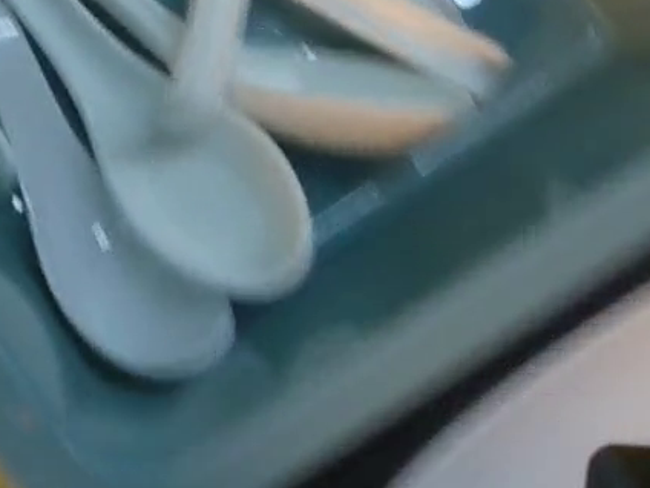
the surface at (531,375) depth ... 14 inches.
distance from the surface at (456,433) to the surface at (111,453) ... 4 inches.
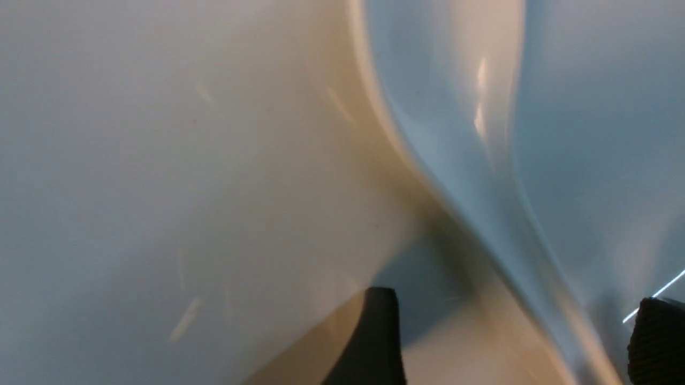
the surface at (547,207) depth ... 5 inches.
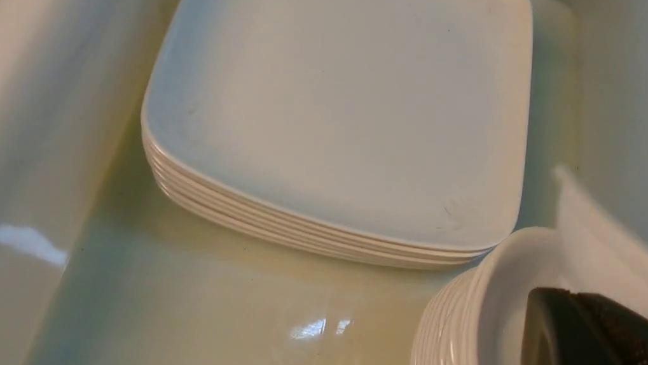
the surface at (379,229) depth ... 13 inches.
